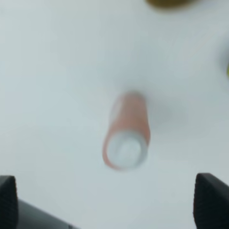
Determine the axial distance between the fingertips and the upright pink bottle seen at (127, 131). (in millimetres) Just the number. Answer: 76
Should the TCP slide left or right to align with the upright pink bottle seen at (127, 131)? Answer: right
